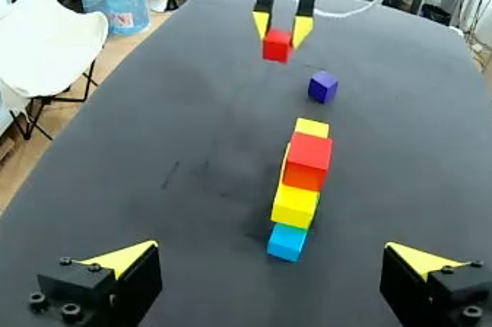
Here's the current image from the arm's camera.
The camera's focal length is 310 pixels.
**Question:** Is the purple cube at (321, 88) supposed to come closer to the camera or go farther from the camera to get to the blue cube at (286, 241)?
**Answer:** closer

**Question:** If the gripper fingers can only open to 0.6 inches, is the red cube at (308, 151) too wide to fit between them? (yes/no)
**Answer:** yes

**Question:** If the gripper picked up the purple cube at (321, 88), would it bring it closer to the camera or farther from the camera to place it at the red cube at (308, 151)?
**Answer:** closer

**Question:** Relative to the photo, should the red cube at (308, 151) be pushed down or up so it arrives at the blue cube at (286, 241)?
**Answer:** down

